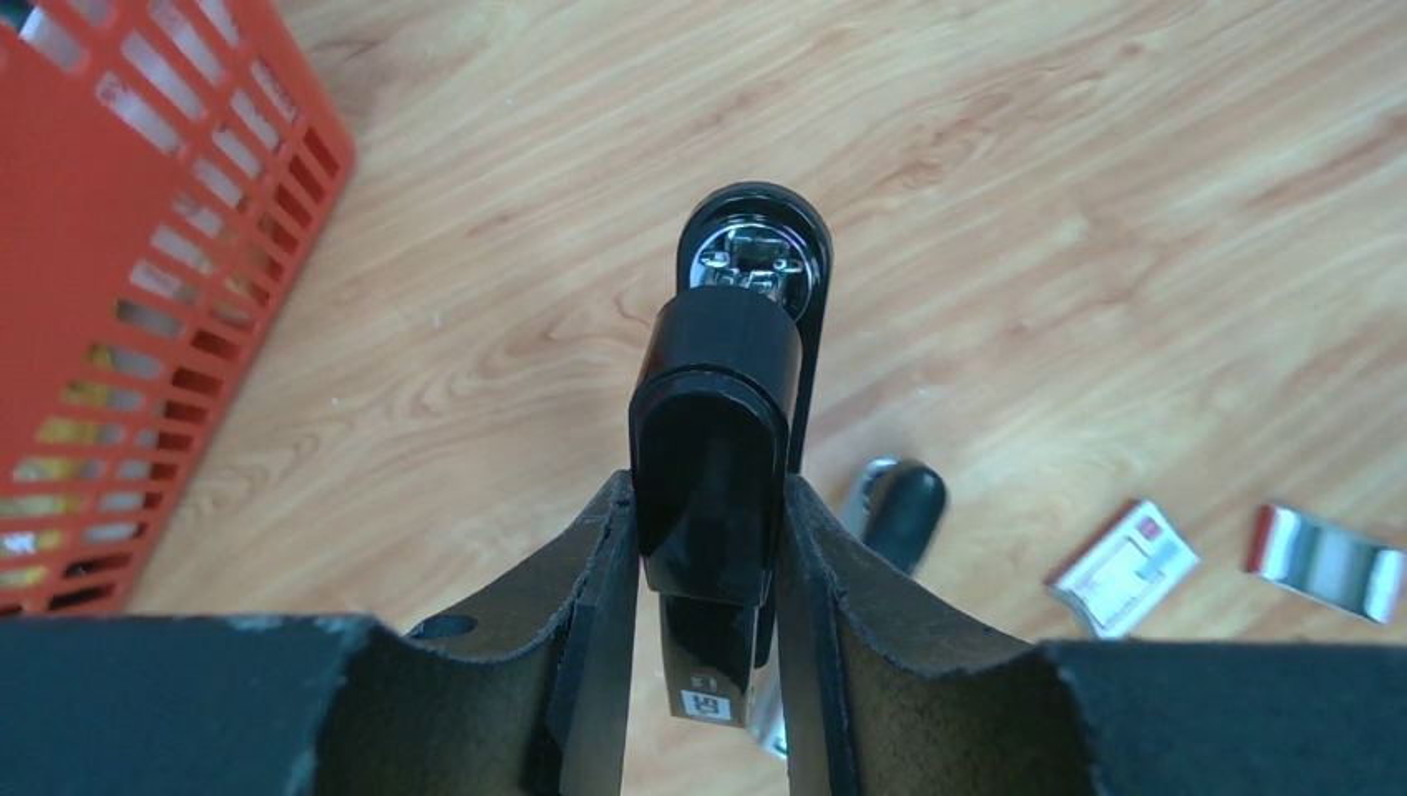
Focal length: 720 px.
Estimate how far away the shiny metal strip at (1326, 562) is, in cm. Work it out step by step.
True size ≈ 4.1 cm
Endpoints: (1312, 599), (1340, 527)
Apparent size = sqrt((1340 - 1312)^2 + (599 - 527)^2) = 77 px
Distance = focal length * true size / apparent size = 720 * 4.1 / 77 = 38.3 cm
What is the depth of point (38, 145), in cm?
20.1
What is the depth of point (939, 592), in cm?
36.0
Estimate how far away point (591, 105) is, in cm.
38.7
